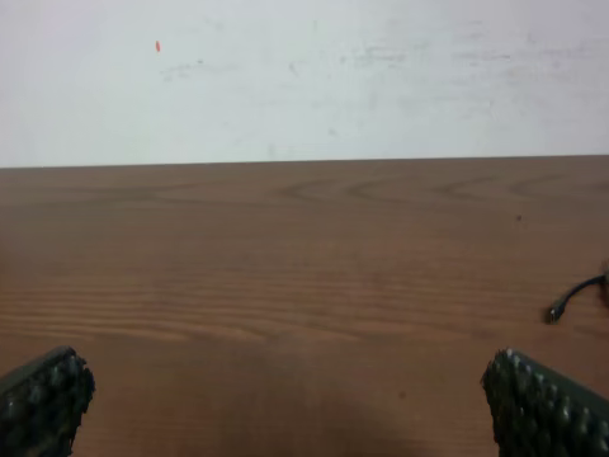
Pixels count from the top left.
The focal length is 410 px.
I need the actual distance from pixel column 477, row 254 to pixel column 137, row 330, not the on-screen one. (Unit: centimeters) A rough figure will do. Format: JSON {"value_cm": 32}
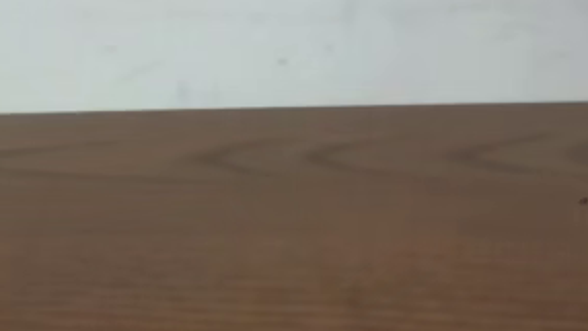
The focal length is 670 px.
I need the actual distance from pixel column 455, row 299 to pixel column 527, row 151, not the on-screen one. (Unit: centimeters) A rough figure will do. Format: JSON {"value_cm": 20}
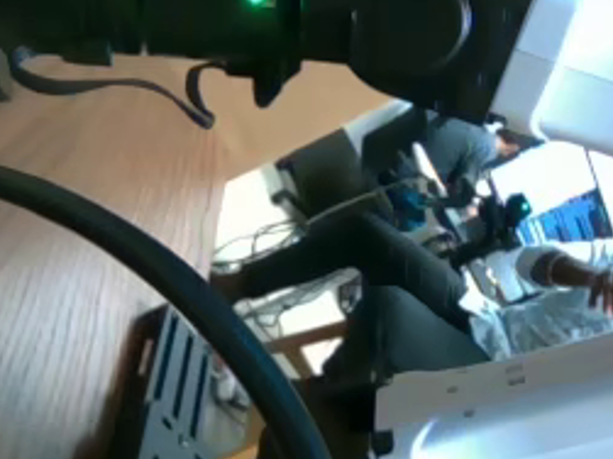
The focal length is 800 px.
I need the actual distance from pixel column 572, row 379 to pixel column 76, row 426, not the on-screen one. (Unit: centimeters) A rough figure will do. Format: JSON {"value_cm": 28}
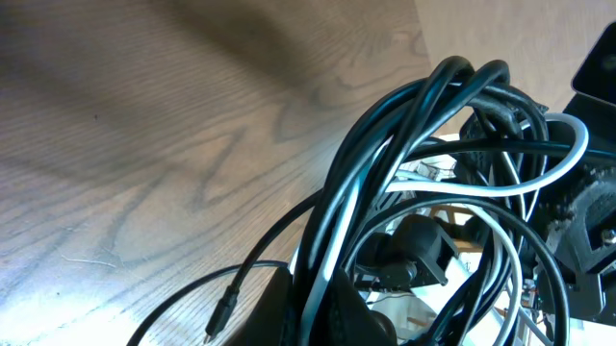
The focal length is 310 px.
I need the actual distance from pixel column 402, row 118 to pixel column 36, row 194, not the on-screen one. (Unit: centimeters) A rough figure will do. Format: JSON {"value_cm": 28}
